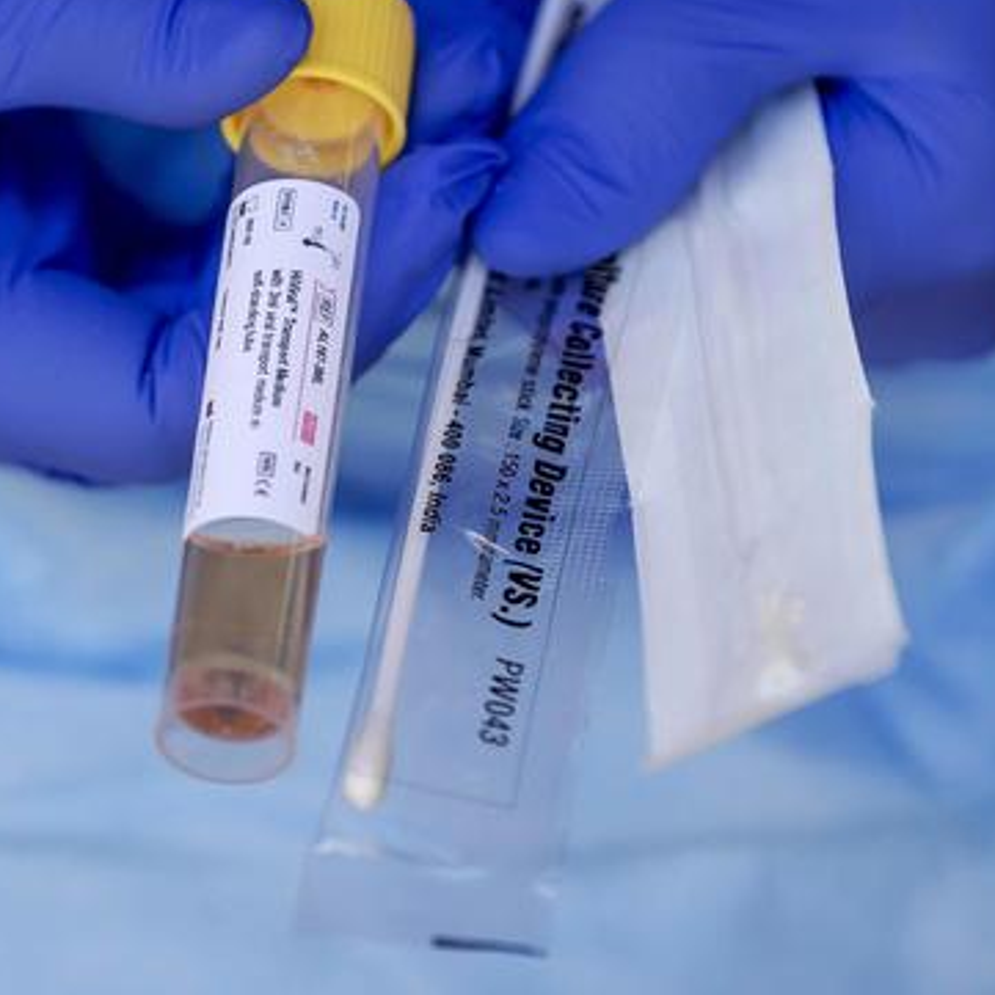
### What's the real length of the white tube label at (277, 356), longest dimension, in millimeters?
47 mm

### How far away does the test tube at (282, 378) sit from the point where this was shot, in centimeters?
43.3 cm

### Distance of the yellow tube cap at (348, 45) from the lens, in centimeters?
46.1 cm

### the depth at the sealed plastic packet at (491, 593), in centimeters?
44.9 cm

